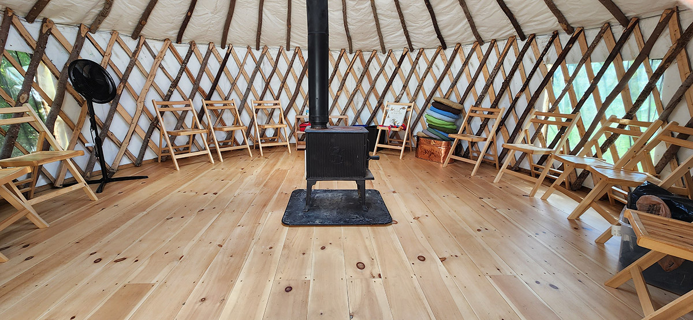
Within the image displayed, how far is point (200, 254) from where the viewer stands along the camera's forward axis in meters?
1.55

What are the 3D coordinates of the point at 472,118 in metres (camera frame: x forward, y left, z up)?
(3.82, -1.59, 0.53)

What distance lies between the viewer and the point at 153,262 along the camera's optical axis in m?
1.47

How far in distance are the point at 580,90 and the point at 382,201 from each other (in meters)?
2.20

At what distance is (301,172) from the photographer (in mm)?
3164

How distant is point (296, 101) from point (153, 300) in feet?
11.6

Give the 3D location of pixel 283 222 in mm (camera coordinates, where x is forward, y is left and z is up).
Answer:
(1923, 398, -395)

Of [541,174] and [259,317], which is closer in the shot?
[259,317]

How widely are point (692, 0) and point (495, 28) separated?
4.88 feet

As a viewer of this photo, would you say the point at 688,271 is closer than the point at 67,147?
Yes

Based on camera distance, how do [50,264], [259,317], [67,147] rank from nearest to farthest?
[259,317] → [50,264] → [67,147]

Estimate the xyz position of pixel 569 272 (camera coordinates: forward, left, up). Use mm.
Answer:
(1415, -1042, -528)

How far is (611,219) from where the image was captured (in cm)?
181

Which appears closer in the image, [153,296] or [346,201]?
[153,296]

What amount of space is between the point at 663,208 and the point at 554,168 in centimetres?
177

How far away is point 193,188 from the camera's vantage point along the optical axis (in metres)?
2.61

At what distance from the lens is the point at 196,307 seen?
1.17m

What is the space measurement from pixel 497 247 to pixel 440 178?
137 centimetres

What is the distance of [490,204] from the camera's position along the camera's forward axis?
2297mm

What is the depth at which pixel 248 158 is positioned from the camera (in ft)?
12.6

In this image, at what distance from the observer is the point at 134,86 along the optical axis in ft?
11.0

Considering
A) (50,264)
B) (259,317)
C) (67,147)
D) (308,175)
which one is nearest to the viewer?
(259,317)

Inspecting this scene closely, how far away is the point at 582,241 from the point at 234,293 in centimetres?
187
